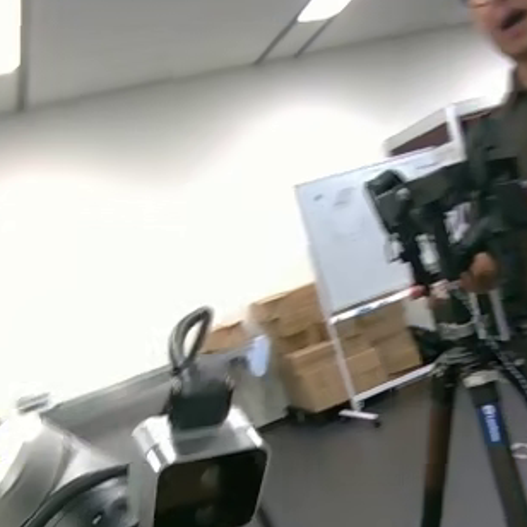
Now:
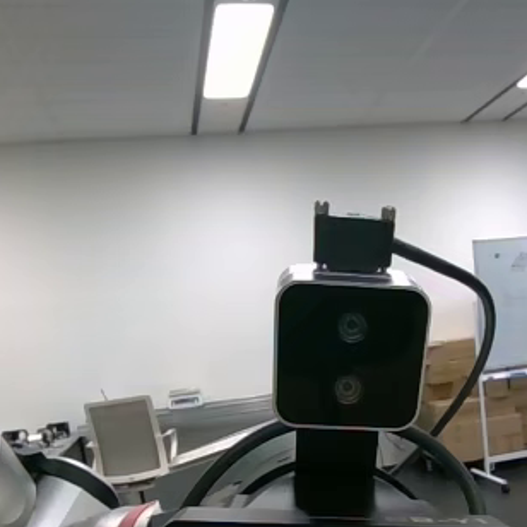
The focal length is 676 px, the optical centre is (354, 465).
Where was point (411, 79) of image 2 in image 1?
[191, 26]
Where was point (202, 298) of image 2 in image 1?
[25, 296]
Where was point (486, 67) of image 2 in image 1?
[265, 3]
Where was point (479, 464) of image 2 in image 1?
[348, 405]
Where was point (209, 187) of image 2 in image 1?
[2, 175]
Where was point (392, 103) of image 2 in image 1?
[178, 54]
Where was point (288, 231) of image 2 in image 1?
[100, 208]
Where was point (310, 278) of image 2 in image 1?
moved
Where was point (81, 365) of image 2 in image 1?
out of view
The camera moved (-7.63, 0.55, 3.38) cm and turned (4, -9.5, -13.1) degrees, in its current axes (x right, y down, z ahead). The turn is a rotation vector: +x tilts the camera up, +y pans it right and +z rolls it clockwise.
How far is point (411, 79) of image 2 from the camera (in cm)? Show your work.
Same point in image 1: (191, 26)
Lens distortion: too large to triangulate
Estimated depth ≈ 468.3 cm
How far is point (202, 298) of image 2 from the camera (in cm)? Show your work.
Same point in image 1: (25, 296)
Lens distortion: small
With the camera's turn undone = (25, 296) rotated by (-4, 9.5, 13.1) degrees = (195, 301)
Disparity in x = 195 - 202 = -7 px, too small to triangulate
Estimated depth ≈ 515.4 cm
